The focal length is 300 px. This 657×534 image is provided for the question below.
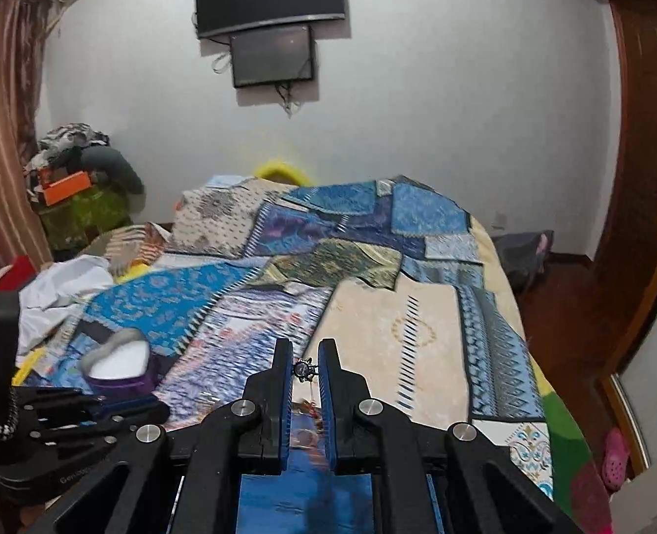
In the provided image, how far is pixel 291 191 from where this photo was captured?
0.837 metres

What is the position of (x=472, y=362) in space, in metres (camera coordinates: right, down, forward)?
(0.158, 0.101, 0.293)

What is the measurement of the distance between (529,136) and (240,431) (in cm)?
181.9

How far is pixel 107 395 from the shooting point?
0.816 feet

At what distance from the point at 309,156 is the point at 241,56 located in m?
0.620

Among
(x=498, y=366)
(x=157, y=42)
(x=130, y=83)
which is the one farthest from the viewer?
(x=130, y=83)

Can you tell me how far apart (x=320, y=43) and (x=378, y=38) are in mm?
278

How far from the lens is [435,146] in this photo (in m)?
1.390

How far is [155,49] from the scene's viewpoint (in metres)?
1.149

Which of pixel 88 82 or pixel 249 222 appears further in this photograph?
pixel 88 82

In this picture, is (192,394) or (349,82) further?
(349,82)

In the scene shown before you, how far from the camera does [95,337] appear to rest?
12.96 inches

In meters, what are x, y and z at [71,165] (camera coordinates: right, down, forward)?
(-1.356, -0.563, 1.125)

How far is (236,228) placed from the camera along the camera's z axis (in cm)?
68.9

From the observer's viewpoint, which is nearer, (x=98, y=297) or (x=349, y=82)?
(x=98, y=297)

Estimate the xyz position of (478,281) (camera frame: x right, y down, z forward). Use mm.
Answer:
(290, 26, 537)

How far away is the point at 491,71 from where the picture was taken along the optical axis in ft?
3.723

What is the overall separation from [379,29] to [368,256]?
4.090 feet

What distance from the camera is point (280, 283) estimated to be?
0.439m

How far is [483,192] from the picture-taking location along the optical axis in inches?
58.50

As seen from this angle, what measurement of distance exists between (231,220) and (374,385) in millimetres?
559

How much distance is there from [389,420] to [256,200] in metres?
0.733

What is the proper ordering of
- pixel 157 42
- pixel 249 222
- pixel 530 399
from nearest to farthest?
pixel 530 399 < pixel 249 222 < pixel 157 42
